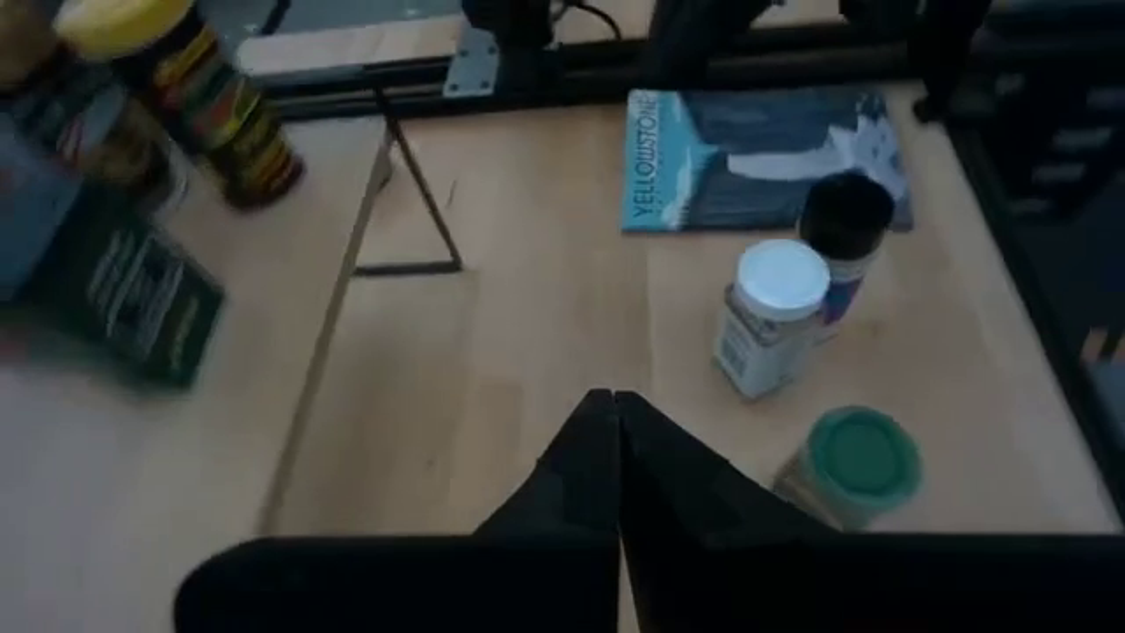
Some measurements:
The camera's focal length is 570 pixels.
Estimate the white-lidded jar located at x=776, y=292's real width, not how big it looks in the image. 5.0cm
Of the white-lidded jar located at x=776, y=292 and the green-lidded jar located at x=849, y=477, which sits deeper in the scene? The white-lidded jar
